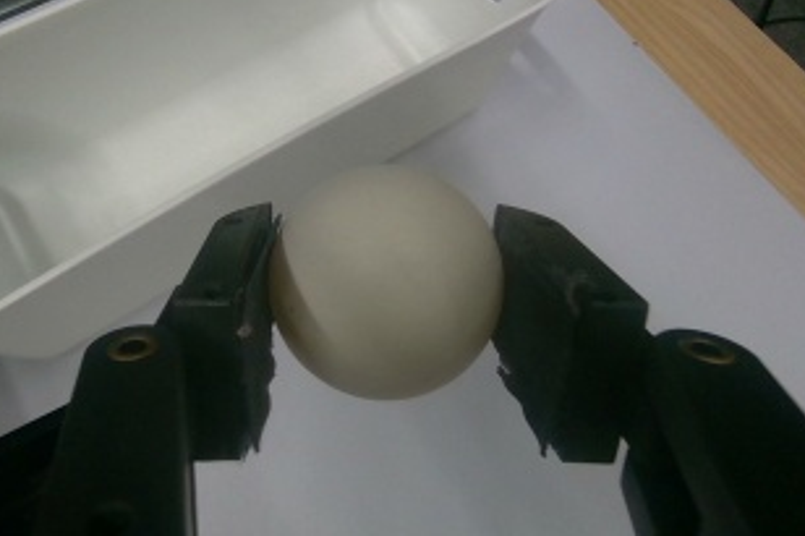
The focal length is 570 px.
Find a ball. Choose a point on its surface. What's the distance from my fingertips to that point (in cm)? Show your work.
Where the fingertips would meet: pixel (370, 254), depth ≈ 11.2 cm
Ball: pixel (385, 275), depth ≈ 8.7 cm
Ahead = object depth - fingertip depth = 8.7 - 11.2 = -2.5 cm
Right of the fingertips ≈ 0.0 cm
Down from the fingertips ≈ 0.2 cm
Distance = √(ahead² + right² + down²) = √((-2.5)² + 0.0² + 0.2²) = 2.5 cm
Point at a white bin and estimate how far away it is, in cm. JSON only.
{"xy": [270, 56], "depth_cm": 31.2}
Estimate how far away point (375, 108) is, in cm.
21.5
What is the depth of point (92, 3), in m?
0.219
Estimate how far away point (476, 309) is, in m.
0.089
